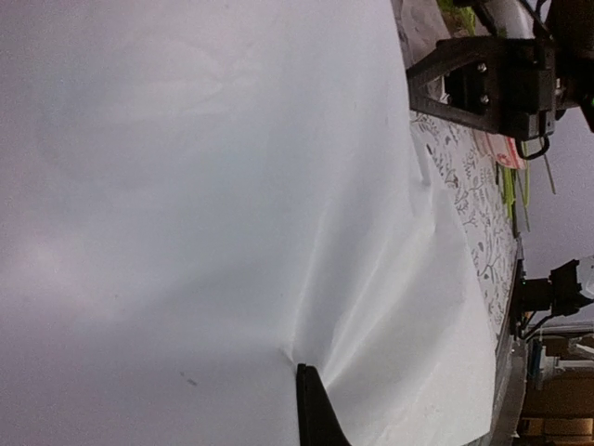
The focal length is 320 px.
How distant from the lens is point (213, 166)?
3.57 inches

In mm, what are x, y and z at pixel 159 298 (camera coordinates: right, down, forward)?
(-34, 20, 73)

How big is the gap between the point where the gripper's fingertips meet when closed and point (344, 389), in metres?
0.04

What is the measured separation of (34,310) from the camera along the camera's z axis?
50 millimetres

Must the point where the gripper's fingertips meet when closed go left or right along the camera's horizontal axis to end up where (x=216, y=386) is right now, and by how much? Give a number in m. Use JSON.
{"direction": "left", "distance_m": 0.021}

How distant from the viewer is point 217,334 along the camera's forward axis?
3.24 inches

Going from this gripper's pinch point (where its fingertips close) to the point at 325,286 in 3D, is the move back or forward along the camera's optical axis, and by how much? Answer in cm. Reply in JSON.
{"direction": "forward", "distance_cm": 2.3}

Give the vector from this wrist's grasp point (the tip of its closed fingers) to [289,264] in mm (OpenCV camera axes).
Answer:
(-2, -36, 14)

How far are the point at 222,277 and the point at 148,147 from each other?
42 millimetres

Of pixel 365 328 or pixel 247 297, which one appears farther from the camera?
pixel 365 328

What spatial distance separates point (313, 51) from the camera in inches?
4.92

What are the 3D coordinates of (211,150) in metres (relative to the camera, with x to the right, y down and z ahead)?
(-0.025, -0.020, 0.090)

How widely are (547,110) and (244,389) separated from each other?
22.0 cm

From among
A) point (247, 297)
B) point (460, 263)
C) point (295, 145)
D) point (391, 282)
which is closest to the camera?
point (247, 297)

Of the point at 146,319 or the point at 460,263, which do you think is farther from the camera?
the point at 460,263

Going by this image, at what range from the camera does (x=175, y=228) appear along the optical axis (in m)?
0.08

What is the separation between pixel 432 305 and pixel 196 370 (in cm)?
14.8

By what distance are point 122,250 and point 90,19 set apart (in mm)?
65

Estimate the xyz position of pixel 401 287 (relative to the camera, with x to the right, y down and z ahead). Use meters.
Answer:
(0.055, 0.035, 0.153)

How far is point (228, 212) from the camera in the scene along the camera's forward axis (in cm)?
9.3

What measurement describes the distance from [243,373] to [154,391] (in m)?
0.03

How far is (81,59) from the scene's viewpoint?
0.06 meters

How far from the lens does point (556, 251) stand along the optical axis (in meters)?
0.59

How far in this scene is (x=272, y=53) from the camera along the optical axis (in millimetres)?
109

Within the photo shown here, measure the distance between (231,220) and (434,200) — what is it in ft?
0.51

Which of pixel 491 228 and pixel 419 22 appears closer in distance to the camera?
pixel 419 22

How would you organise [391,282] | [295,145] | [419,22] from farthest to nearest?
[419,22] → [391,282] → [295,145]
